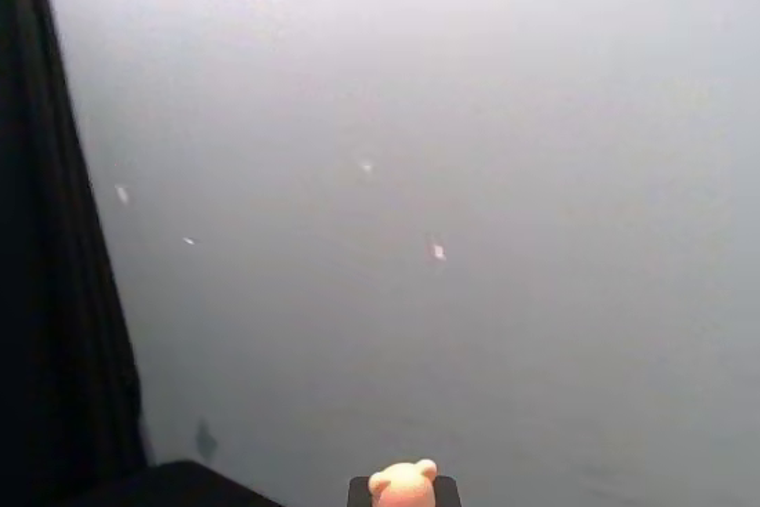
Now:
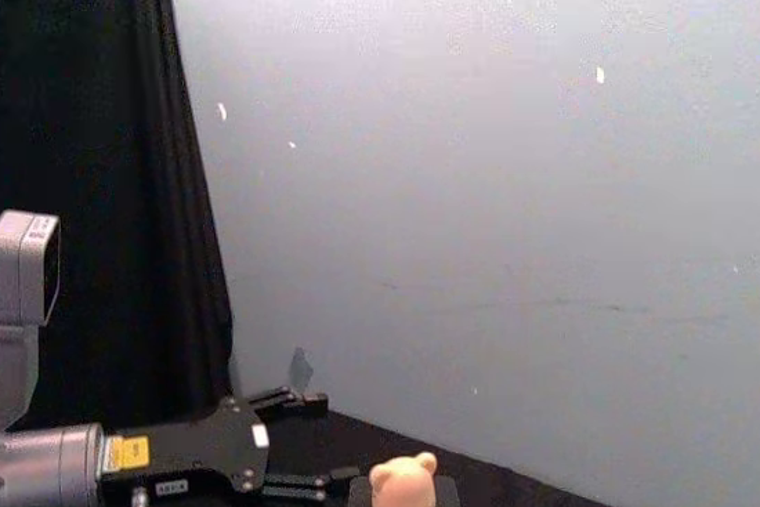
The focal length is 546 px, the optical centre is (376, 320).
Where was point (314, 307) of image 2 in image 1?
[216, 389]
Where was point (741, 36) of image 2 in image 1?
[536, 255]
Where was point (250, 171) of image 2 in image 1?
[153, 255]
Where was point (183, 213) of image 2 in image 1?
[88, 286]
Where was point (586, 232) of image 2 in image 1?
[434, 377]
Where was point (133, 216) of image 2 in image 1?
[36, 290]
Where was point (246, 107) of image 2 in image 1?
[147, 195]
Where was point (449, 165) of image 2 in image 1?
[327, 295]
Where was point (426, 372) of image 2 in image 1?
[314, 463]
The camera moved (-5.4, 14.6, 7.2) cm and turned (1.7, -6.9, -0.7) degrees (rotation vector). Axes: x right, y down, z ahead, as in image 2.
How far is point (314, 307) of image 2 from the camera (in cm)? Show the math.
In image 1: (216, 389)
Lens distortion: small
With the camera's turn undone = (216, 389) rotated by (-1.7, 6.9, 0.7) degrees = (284, 402)
Shift in y = 402 - 307 = 95 px
Pixels from centre = 402 - 320 = 82 px
Depth = (focal length * move down - pixels from centre * move ahead) / shift = (546 * 14.6 - 82 * 7.2) / 95 = (7971.6 - 590.4) / 95 = 7381.2 / 95 = 77.7 cm
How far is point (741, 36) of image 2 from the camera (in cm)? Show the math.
In image 1: (536, 255)
Lens distortion: small
With the camera's turn undone = (536, 255) rotated by (-1.7, 6.9, 0.7) degrees = (610, 271)
Shift in y = 271 - 36 = 235 px
Pixels from centre = 271 - 320 = -49 px
Depth = (focal length * move down - pixels from centre * move ahead) / shift = (546 * 14.6 - (-49) * 7.2) / 235 = (7971.6 - (-352.8)) / 235 = 8324.4 / 235 = 35.4 cm
